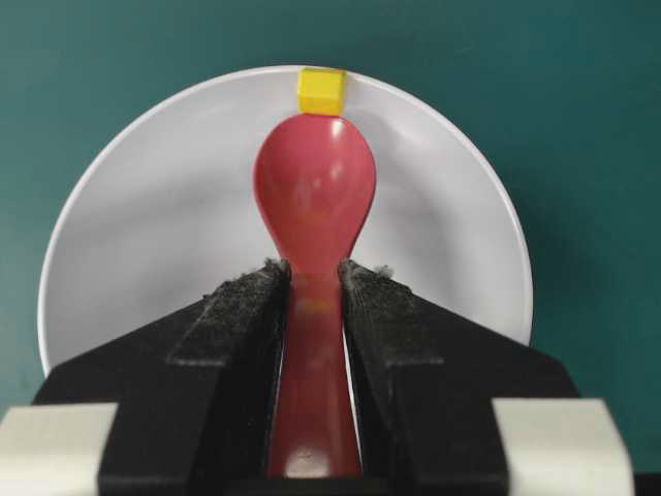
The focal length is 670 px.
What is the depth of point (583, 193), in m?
0.283
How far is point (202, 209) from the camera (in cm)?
26.3
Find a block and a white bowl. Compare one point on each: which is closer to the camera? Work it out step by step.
Block: pixel (320, 85), depth ≈ 20.6 cm
White bowl: pixel (159, 222), depth ≈ 25.2 cm
Depths: 20.6 < 25.2
Answer: block
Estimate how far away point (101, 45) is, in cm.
32.3
